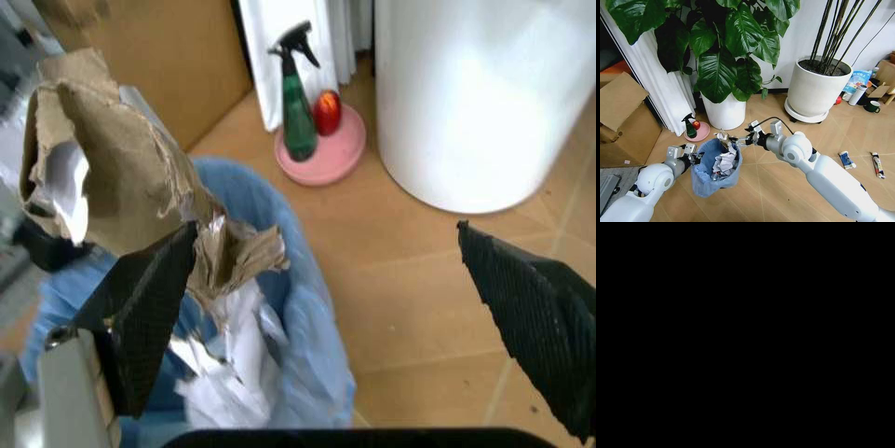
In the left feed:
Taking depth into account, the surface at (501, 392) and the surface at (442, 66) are 36 centimeters apart.
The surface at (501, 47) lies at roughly 37 centimeters from the camera.
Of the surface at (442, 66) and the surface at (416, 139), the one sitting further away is the surface at (416, 139).
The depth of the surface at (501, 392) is 42 centimeters.
